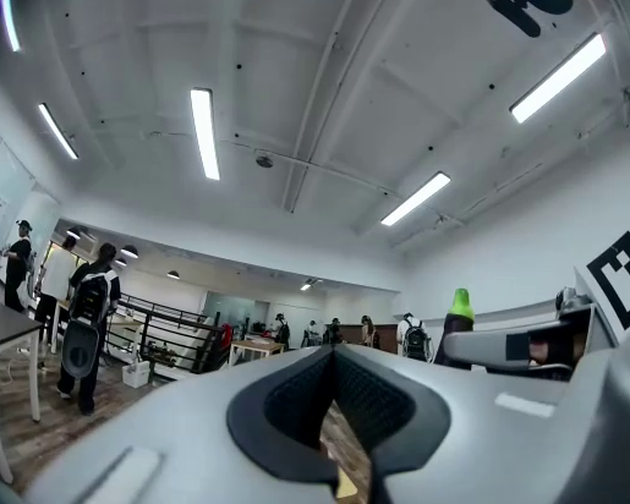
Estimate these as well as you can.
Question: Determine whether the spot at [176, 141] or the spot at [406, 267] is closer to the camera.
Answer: spot at [176, 141]

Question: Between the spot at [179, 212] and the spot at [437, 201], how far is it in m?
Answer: 4.91

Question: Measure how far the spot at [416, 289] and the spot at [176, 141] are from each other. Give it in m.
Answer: 5.62

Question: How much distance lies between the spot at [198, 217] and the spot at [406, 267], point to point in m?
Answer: 4.69

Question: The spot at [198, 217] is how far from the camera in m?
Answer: 3.31

